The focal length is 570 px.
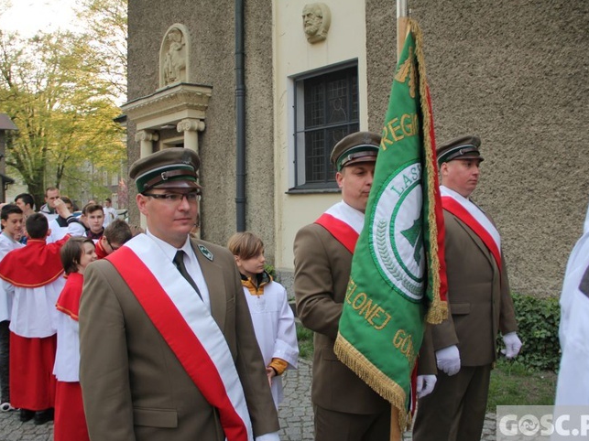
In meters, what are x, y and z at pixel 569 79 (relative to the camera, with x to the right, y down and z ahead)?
(2.75, -1.42, 5.78)

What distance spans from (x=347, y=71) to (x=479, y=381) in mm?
6134

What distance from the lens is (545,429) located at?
4122 millimetres

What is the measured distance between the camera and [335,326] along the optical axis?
2.64 meters

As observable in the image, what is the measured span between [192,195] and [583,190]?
4.71 m

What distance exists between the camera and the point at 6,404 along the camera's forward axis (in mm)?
5304

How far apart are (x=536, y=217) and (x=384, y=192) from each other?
13.7ft

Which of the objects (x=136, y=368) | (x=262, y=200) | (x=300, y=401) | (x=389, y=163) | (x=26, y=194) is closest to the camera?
(x=136, y=368)

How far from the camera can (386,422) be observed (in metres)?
2.84

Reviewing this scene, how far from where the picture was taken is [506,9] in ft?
20.6

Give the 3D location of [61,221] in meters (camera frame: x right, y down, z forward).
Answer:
(-3.21, 0.02, 7.72)

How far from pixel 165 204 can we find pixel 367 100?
6.10 m

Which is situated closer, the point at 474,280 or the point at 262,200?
the point at 474,280

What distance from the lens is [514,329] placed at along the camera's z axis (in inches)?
147

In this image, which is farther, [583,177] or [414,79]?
[583,177]

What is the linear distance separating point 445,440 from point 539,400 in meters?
2.03

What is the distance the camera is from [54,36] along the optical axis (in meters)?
26.7

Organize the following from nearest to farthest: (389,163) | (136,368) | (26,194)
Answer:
(136,368) < (389,163) < (26,194)

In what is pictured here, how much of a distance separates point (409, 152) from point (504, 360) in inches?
165

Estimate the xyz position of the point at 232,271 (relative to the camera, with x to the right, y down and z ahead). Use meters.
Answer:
(-0.27, 0.22, 2.46)

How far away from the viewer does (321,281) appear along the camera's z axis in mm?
2749

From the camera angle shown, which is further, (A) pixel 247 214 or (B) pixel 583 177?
(A) pixel 247 214

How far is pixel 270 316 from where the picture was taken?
385cm
